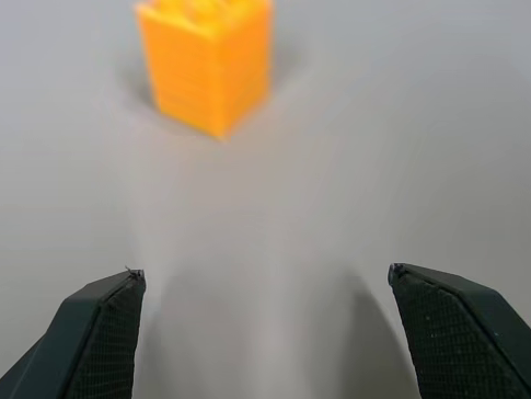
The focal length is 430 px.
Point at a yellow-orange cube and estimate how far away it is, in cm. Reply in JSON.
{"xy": [206, 58], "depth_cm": 12.1}
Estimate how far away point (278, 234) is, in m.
0.119
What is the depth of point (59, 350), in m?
0.064
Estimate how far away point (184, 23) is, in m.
0.118
